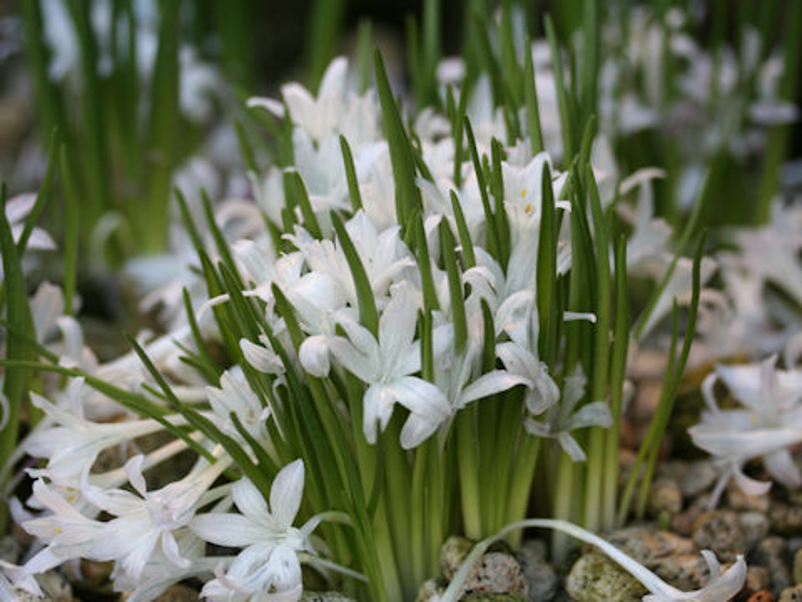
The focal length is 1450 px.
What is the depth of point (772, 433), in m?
0.289
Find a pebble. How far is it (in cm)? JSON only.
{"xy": [650, 544], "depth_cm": 27.0}
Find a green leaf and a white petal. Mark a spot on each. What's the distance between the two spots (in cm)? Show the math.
Green leaf: at (398, 147), depth ≈ 25.2 cm
White petal: at (398, 323), depth ≈ 24.1 cm
Offset in the image plane ≈ 3.0 cm
Depth offset = 25.2 - 24.1 = 1.1 cm
Total distance = √(offset in the image plane² + depth offset²) = √(3.0² + 1.1²) = 3.2 cm
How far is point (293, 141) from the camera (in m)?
0.290
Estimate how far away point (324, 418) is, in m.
0.246
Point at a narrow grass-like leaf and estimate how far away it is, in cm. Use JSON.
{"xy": [615, 378], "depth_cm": 26.6}
